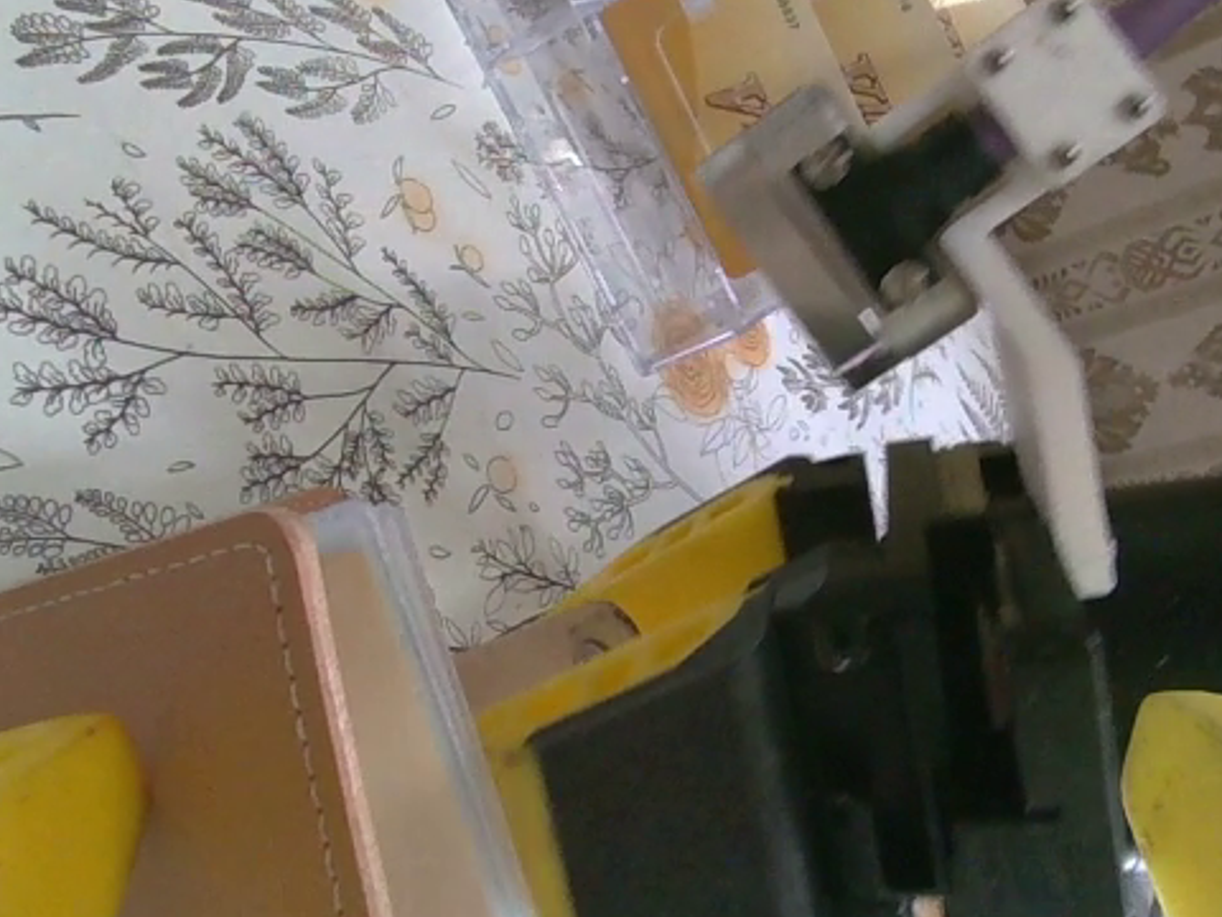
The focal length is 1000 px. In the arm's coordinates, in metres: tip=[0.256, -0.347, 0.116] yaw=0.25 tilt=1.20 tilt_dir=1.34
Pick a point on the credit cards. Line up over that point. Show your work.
Credit cards: pixel (737, 36)
Going straight down, the gripper lands at: (412, 789)
Error right in the image: about 0.092 m
Error up in the image: about 0.208 m
Image right, in the arm's axes = (cos(yaw), sin(yaw)) = (cos(0.25), sin(0.25)) = (0.969, 0.247)
Image up, in the arm's axes = (-sin(yaw), cos(yaw)) = (-0.247, 0.969)
Move = error right * image right + error up * image up = 0.092 * (0.969, 0.247) + 0.208 * (-0.247, 0.969) = (0.038, 0.224) m
New position = tip + move = (0.256, -0.347) + (0.038, 0.224) = (0.294, -0.123) m
Length of the move = sqrt(0.038^2 + 0.224^2) = 0.227 m
Lined up already (within 0.02 m)? 0.227 >= 0.02, so no
